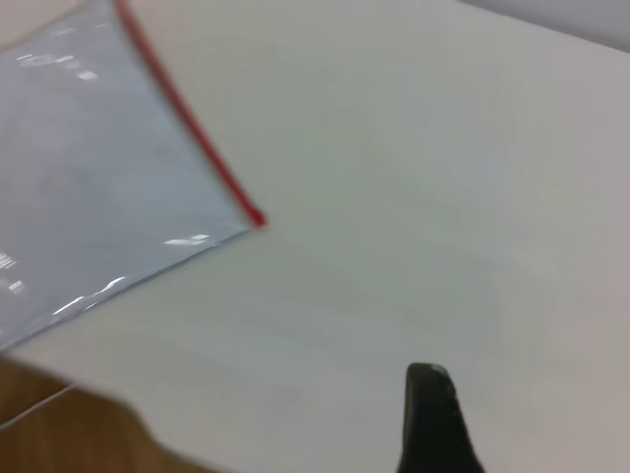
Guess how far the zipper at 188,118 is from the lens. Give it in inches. About 23.8in from the camera.
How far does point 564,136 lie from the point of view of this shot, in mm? 640mm or so.
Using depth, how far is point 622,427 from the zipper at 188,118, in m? I get 0.478m.
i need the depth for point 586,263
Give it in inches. The depth is 22.1in.
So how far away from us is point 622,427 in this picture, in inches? Roughly 19.1in.
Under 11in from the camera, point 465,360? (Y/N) N
